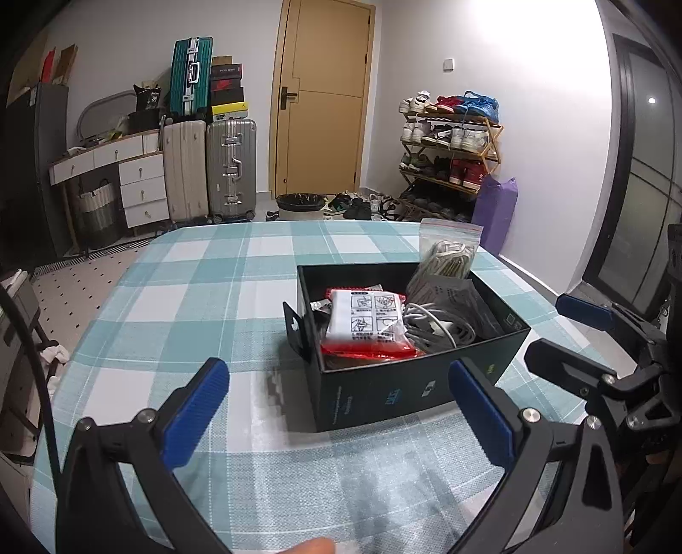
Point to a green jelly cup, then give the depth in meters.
no green jelly cup in this image
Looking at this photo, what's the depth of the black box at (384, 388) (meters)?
0.154 m
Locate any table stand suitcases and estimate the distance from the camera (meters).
(209, 171), 1.511 m
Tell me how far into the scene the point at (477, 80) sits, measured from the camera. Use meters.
1.143 m
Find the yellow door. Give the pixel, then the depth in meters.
(324, 98), 1.965 m
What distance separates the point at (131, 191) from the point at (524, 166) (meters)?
2.475 m
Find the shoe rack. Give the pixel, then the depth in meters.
(452, 149), 1.255 m
